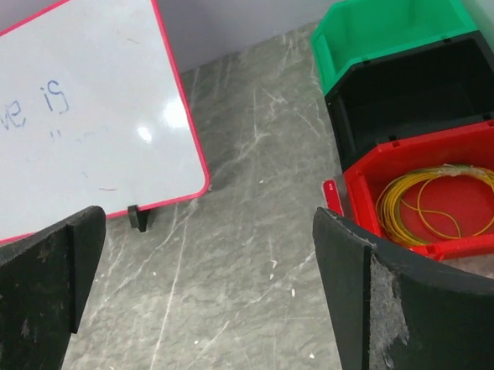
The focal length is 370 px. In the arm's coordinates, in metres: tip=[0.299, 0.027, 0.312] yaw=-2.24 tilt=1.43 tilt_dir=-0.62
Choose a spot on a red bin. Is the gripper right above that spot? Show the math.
Red bin: pixel (447, 252)
Going straight down, the gripper lands at: (312, 326)
Offset right in the image ≈ 0.133 m
Offset up in the image ≈ 0.044 m
Image right, in the arm's axes = (cos(yaw), sin(yaw)) = (cos(-2.24), sin(-2.24)) = (-0.620, -0.784)
Image up, in the arm's axes = (-sin(yaw), cos(yaw)) = (0.784, -0.620)
Move = offset right · image right + offset up · image up = 0.133 · (-0.620, -0.784) + 0.044 · (0.784, -0.620) = (-0.048, -0.132) m
New position = tip + move = (0.299, 0.027) + (-0.048, -0.132) = (0.251, -0.105) m
Distance to move = √((-0.048)² + (-0.132)²) = 0.140 m
Lined up (within 0.02 m)? 0.140 ≥ 0.02, so no
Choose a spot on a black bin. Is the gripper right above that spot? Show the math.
Black bin: pixel (423, 88)
Going straight down, the gripper lands at: (312, 326)
Offset right in the image ≈ 0.181 m
Offset up in the image ≈ 0.281 m
Image right, in the arm's axes = (cos(yaw), sin(yaw)) = (cos(-2.24), sin(-2.24)) = (-0.620, -0.784)
Image up, in the arm's axes = (-sin(yaw), cos(yaw)) = (0.784, -0.620)
Move = offset right · image right + offset up · image up = 0.181 · (-0.620, -0.784) + 0.281 · (0.784, -0.620) = (0.108, -0.316) m
New position = tip + move = (0.299, 0.027) + (0.108, -0.316) = (0.407, -0.289) m
Distance to move = √(0.108² + (-0.316)²) = 0.334 m
Lined up (within 0.02 m)? 0.334 ≥ 0.02, so no
